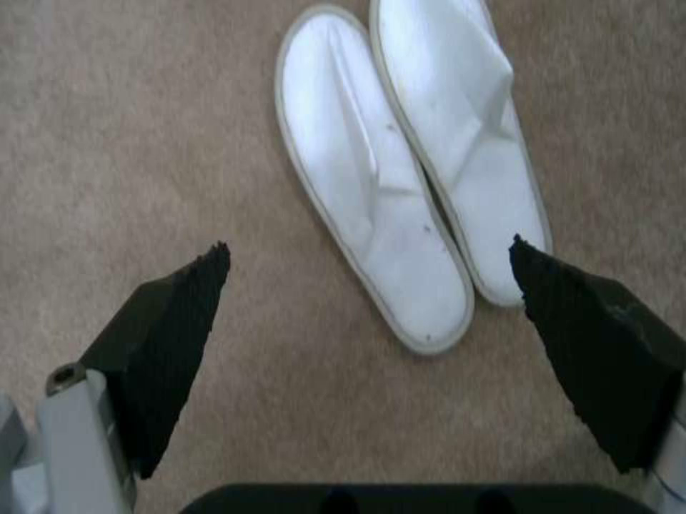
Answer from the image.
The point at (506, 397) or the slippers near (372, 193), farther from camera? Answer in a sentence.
Of the point at (506, 397) and the slippers near (372, 193), the one farther from the camera is the point at (506, 397).
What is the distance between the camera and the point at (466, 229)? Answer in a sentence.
The point at (466, 229) sits 32.1 cm from the camera.
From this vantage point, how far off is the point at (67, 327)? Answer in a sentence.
The depth at the point at (67, 327) is 34.4 cm.
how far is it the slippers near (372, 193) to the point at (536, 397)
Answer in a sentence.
The direct distance between the slippers near (372, 193) and the point at (536, 397) works out to 23.6 cm.
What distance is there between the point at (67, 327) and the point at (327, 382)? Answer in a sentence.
Going straight from the point at (67, 327) to the point at (327, 382) covers 26.2 cm.
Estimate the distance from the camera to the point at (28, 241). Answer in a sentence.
The camera sees the point at (28, 241) at a depth of 33.7 cm.
